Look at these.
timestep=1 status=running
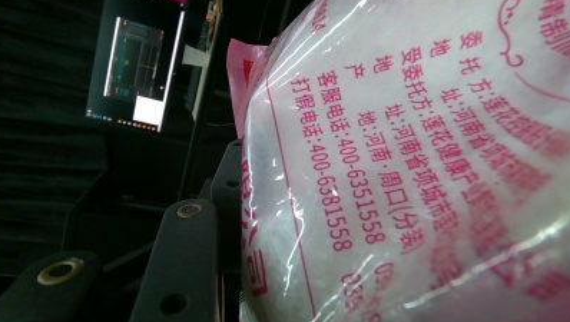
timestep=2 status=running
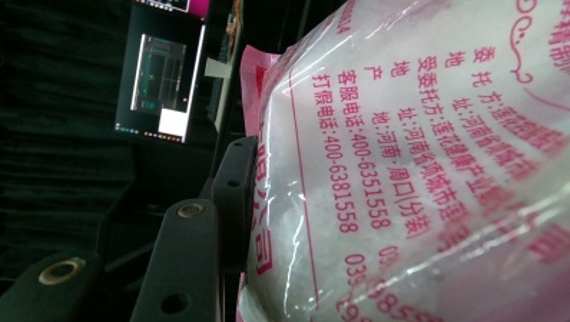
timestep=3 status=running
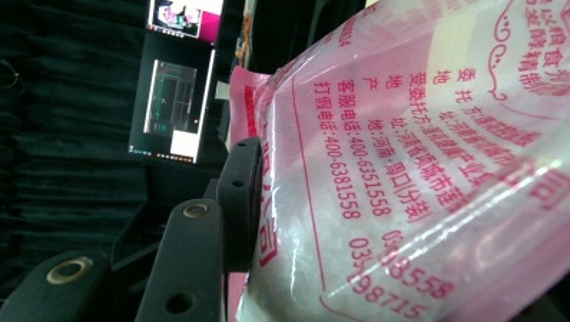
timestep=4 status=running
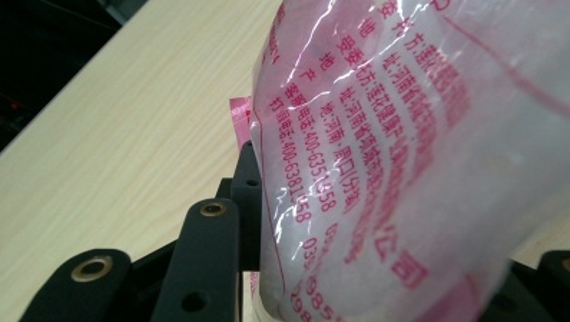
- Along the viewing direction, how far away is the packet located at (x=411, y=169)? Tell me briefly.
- Maybe 7.7 cm.
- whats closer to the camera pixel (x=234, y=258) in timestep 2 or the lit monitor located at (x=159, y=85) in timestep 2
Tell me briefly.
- pixel (x=234, y=258) in timestep 2
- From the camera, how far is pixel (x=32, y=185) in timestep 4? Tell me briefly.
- It's 33.2 cm away.
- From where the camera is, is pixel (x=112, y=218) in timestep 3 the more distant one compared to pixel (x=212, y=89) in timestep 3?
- yes
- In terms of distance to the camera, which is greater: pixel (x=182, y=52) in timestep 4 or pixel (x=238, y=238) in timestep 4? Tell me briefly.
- Pixel (x=182, y=52) in timestep 4, by depth.
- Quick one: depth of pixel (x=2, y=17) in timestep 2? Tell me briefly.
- That's 170.4 cm.
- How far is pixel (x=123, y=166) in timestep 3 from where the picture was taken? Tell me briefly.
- About 196.6 cm.
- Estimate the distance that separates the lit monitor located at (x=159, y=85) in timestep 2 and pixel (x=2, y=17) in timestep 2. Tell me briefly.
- Roughly 97.4 cm.
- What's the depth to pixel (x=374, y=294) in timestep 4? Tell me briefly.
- The camera is 6.3 cm from pixel (x=374, y=294) in timestep 4.
